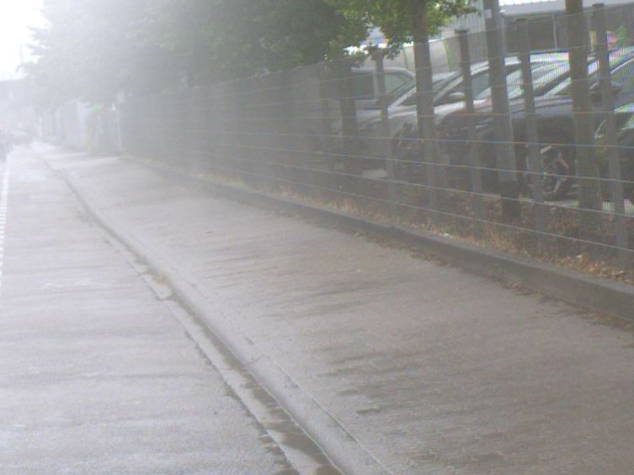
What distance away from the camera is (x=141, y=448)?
13.0 meters

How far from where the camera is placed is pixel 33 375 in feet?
56.3

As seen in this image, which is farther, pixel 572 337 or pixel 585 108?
pixel 585 108

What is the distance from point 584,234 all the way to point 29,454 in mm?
6590

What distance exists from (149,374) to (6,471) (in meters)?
3.88

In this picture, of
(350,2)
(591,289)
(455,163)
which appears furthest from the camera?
(350,2)

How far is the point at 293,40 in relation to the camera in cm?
4401

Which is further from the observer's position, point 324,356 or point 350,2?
point 350,2

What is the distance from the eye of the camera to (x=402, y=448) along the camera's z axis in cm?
1225

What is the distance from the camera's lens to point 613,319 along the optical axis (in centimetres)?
1689

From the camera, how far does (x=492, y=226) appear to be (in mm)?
22713

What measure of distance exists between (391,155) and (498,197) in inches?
256

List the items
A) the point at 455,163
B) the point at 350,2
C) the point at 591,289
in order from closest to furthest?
the point at 591,289 < the point at 455,163 < the point at 350,2

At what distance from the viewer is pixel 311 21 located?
3677 centimetres

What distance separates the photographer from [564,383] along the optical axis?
45.5 feet

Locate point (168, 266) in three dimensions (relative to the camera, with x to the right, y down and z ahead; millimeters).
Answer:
(-1484, 299, 28988)

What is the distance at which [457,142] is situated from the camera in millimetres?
24417

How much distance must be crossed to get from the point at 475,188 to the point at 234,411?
29.8 feet

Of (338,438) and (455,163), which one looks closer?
(338,438)

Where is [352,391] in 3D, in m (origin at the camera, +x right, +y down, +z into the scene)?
(0.17, 0.77, 14.53)

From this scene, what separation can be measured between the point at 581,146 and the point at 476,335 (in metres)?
2.39

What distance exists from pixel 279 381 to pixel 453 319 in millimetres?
2431

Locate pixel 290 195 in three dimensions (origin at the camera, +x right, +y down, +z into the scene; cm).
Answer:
(-36, -59, 4044)
